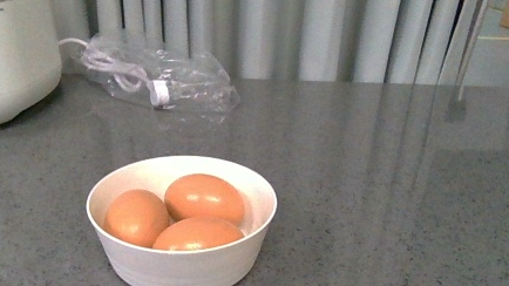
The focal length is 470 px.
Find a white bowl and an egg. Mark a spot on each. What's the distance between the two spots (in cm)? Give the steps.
White bowl: pixel (164, 274), depth ≈ 25.8 cm
Egg: pixel (195, 193), depth ≈ 31.6 cm
Difference across the image ≈ 4.8 cm
Depth difference = 31.6 − 25.8 = 5.8 cm
Total distance = √(difference across the image² + depth difference²) = √(4.8² + 5.8²) = 7.5 cm
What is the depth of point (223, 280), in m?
0.272
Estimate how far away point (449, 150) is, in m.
0.481
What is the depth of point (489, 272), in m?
0.308
